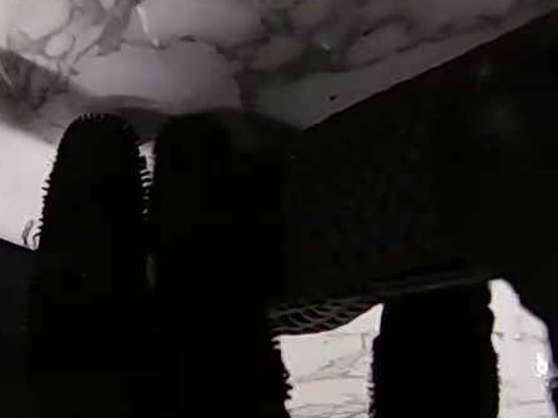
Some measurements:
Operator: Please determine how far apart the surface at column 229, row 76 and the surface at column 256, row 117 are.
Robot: Approx. 14 mm.
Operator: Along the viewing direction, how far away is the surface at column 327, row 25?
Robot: Approx. 117 mm.
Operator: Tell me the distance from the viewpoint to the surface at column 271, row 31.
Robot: Approx. 118 mm.
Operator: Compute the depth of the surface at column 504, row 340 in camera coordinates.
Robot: Approx. 274 mm.
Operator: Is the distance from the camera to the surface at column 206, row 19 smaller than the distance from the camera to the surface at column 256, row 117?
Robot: Yes.
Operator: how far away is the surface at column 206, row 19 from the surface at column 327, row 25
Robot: Approx. 21 mm.
